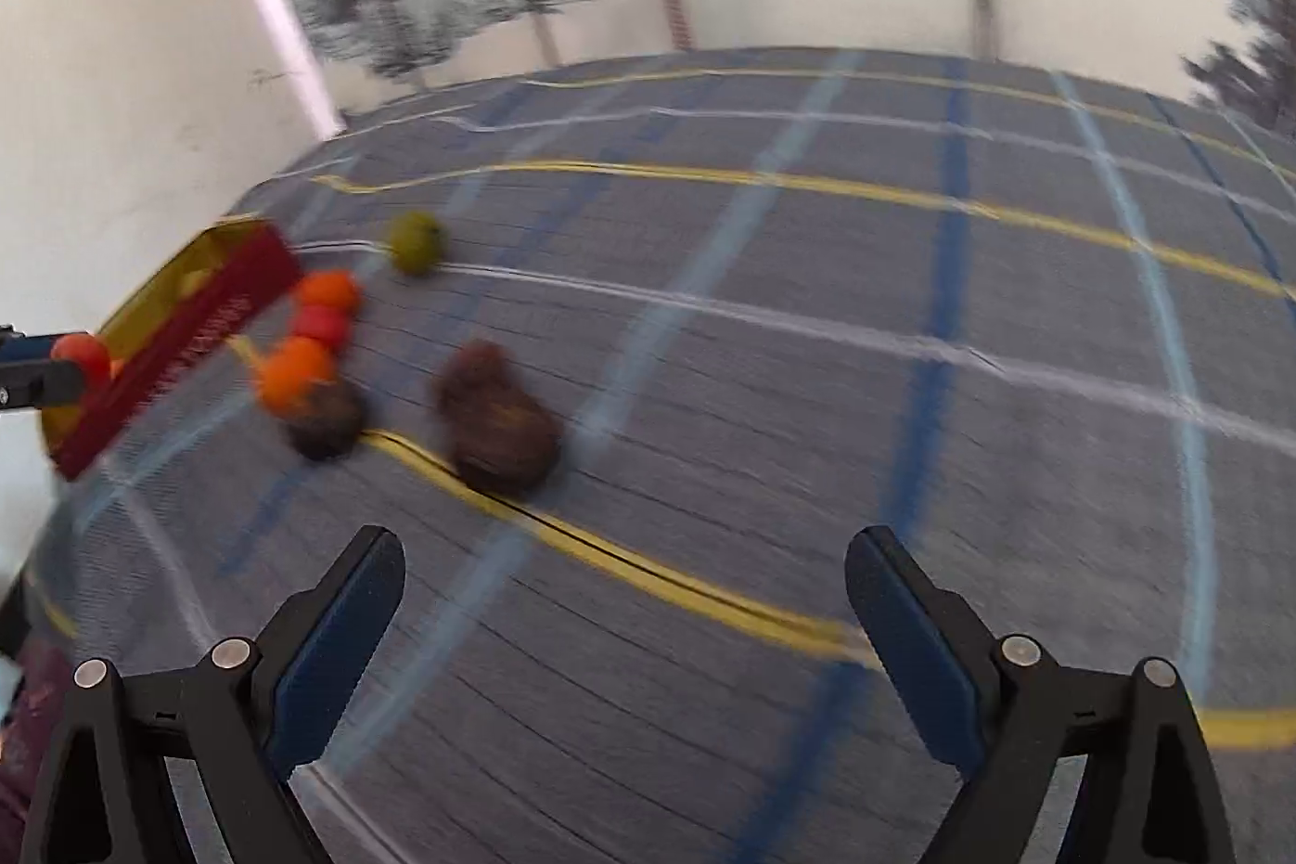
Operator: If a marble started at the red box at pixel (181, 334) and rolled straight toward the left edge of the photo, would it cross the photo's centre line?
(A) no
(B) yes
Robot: (A) no
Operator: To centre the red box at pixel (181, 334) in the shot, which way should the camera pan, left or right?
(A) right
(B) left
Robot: (B) left
